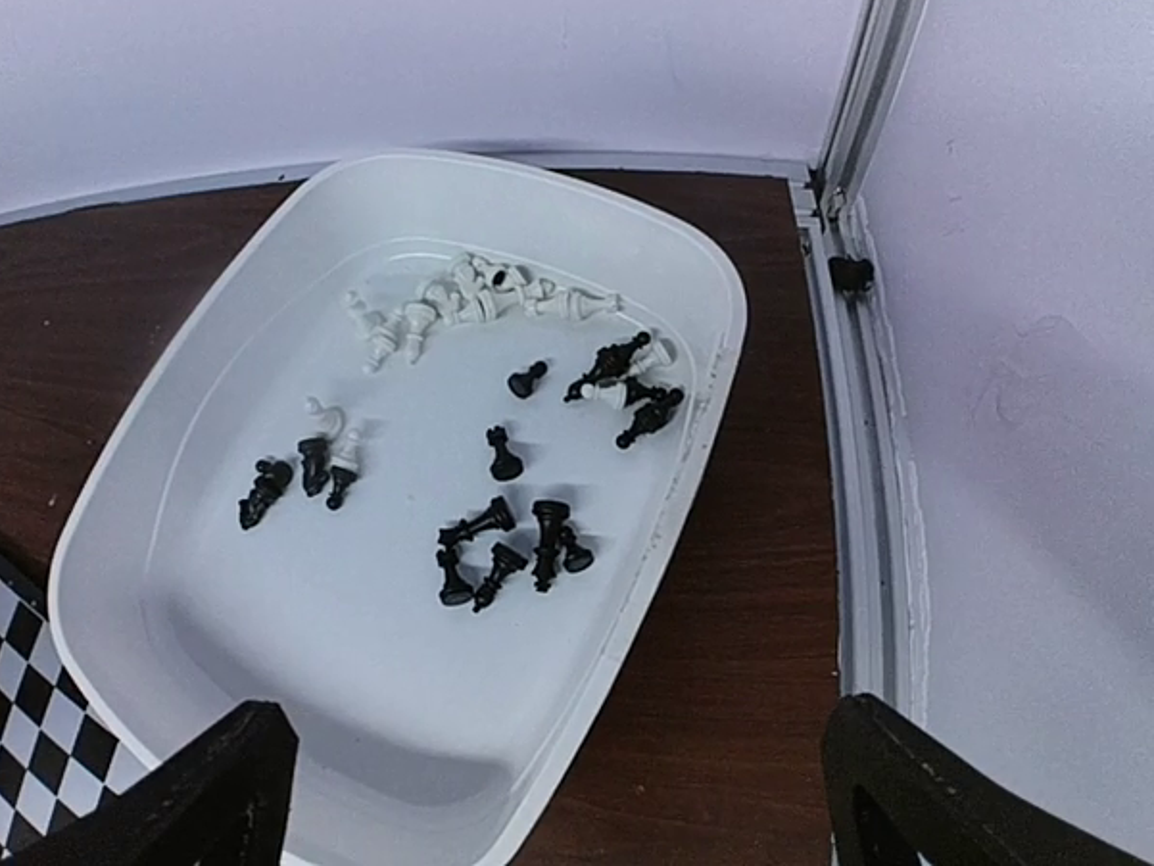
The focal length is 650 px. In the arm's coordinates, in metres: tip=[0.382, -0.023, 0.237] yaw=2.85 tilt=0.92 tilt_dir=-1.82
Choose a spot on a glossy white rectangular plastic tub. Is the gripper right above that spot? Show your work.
Glossy white rectangular plastic tub: pixel (444, 721)
Where the gripper would land: (587, 738)
Error right in the picture ≈ -0.073 m
Error up in the picture ≈ 0.009 m
Picture right, in the arm's axes = (cos(yaw), sin(yaw)) = (cos(2.85), sin(2.85)) = (-0.958, 0.287)
Picture up, in the arm's axes = (-sin(yaw), cos(yaw)) = (-0.287, -0.958)
Move = error right * picture right + error up * picture up = -0.073 * (-0.958, 0.287) + 0.009 * (-0.287, -0.958) = (0.067, -0.030) m
New position = tip + move = (0.382, -0.023) + (0.067, -0.030) = (0.449, -0.053) m
Distance to move = sqrt(0.067^2 + (-0.030)^2) = 0.073 m
Lined up (within 0.02 m)? 0.073 >= 0.02, so no
